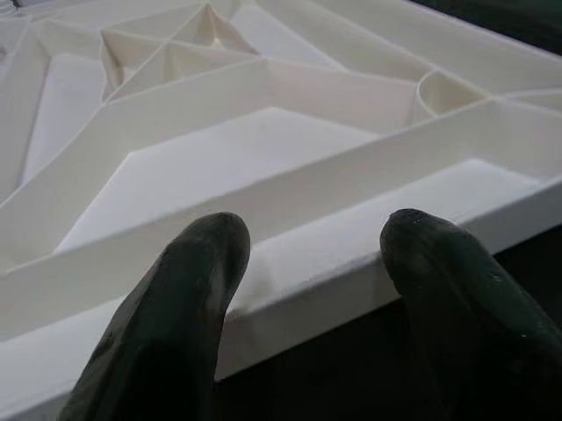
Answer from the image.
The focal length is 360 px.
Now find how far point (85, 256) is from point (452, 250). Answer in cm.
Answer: roughly 11.7 centimetres
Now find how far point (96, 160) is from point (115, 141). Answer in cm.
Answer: roughly 1.9 centimetres
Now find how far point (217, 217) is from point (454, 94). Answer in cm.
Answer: roughly 15.6 centimetres
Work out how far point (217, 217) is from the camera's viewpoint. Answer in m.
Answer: roughly 0.091 metres
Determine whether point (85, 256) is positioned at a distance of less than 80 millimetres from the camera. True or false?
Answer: false
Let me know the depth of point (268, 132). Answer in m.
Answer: roughly 0.218 metres
